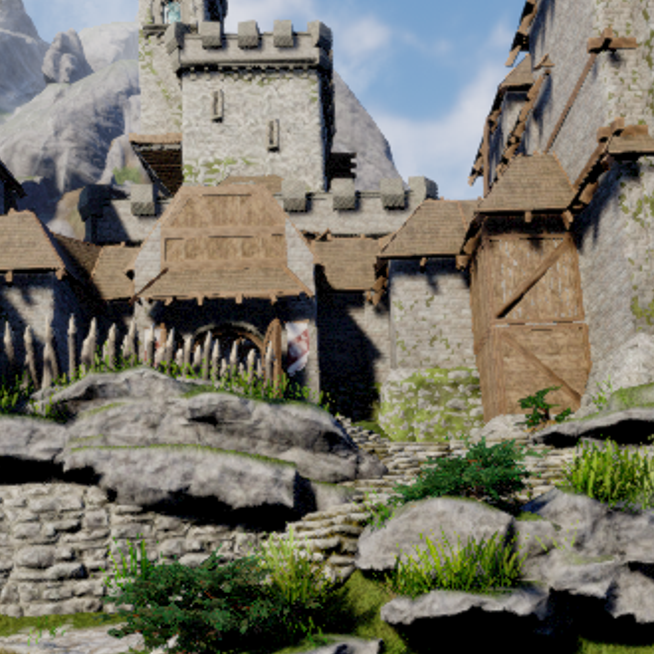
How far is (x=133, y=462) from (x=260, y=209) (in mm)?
13684

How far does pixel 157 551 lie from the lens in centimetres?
1313

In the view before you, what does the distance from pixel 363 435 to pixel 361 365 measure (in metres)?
6.51

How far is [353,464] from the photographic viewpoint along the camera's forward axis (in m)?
14.9

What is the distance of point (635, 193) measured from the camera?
17.9 meters

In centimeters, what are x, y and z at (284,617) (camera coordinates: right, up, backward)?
(-50, -335, -691)

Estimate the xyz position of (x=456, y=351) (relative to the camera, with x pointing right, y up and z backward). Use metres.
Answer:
(4.75, -0.99, -22.85)

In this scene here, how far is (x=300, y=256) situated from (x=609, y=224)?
422 inches

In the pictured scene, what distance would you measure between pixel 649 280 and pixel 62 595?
1626cm

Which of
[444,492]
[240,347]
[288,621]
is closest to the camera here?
[288,621]

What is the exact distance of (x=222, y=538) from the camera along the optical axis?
1344 cm

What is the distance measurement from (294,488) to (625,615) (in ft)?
25.0

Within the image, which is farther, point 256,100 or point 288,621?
point 256,100

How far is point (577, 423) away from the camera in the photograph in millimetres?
15688

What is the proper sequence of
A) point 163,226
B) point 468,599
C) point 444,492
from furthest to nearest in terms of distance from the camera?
point 163,226
point 444,492
point 468,599

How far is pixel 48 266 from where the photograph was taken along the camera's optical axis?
23901 millimetres

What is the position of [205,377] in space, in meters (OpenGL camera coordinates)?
(-3.32, -1.53, -18.09)

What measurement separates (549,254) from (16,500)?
16510 mm

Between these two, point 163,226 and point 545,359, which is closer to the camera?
point 545,359

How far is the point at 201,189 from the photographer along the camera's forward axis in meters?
25.2

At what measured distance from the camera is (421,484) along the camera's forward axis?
27.1 feet

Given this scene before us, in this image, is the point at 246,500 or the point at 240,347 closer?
the point at 246,500

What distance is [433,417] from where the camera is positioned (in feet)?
70.5
